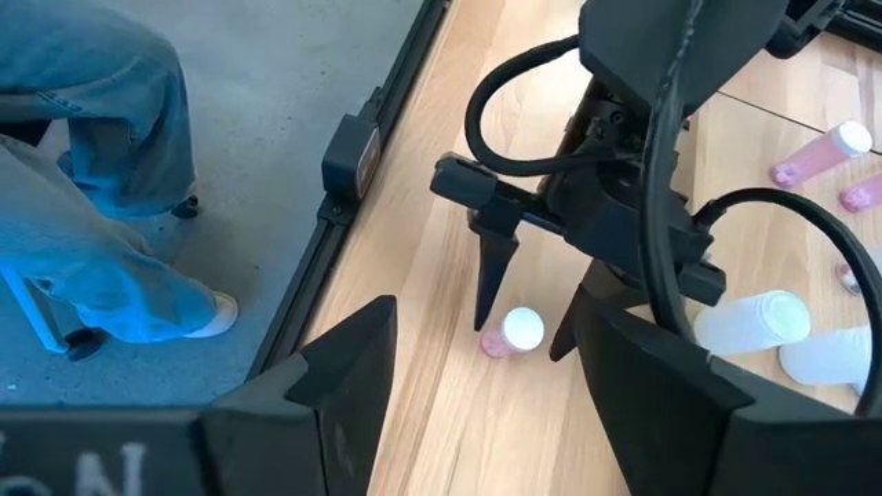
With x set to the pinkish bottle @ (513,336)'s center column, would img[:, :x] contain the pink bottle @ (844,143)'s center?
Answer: No
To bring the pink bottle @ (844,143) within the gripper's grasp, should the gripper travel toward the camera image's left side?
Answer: No
